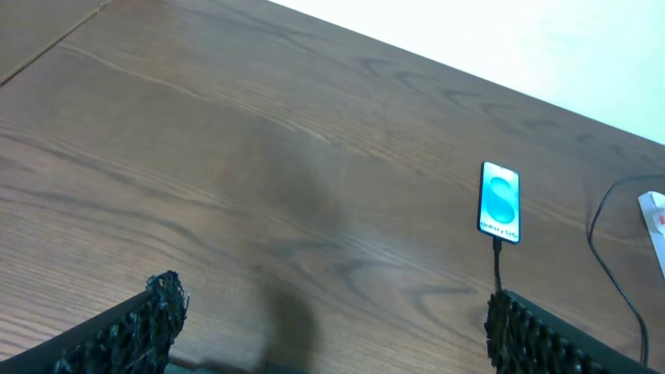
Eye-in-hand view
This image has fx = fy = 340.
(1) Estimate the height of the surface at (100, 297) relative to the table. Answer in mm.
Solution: It's 0 mm up.
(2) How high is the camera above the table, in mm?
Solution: The camera is at 461 mm.
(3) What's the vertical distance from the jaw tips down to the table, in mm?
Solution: The drop is 365 mm.
